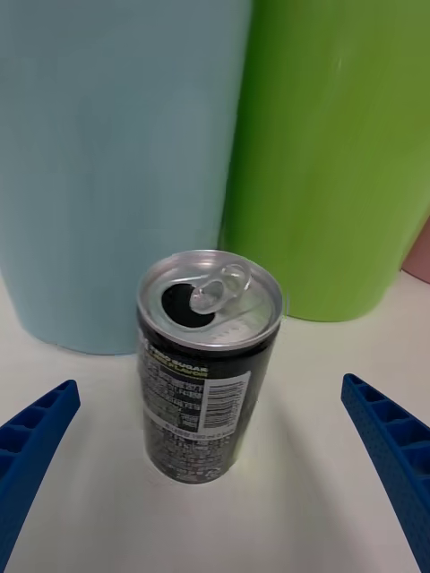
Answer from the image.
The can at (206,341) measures 4.8 centimetres across.
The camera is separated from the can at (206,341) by 10.9 centimetres.
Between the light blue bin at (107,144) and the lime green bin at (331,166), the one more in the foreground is the light blue bin.
